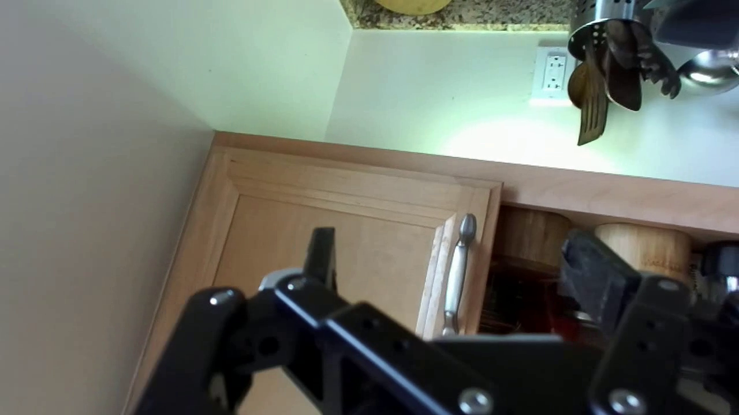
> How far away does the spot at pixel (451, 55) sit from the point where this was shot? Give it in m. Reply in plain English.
Roughly 0.838 metres.
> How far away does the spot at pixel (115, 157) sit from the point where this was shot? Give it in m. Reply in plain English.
Roughly 0.435 metres.
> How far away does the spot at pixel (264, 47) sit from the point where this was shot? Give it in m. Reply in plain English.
Roughly 0.643 metres.
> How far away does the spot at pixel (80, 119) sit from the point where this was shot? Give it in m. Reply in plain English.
Roughly 0.397 metres.
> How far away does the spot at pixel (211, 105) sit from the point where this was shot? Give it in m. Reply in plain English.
Roughly 0.554 metres.
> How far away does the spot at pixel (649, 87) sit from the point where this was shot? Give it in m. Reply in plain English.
Roughly 0.718 metres.
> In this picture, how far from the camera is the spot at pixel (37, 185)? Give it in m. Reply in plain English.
Maybe 0.370 metres.
